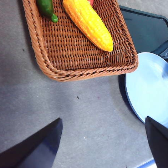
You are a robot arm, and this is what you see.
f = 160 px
Before grasping the green vegetable at (46, 7), what lateral and vertical alignment move is needed?
102 mm to the left, 95 mm up
Gripper needs to go left or right to reach the plate at (155, 93)?
right
Would the tool's pointing direction hit within 38 mm of the basket at (91, 69)?
yep
How far are the fingers' ends from the black tray at (147, 30)?
approx. 436 mm
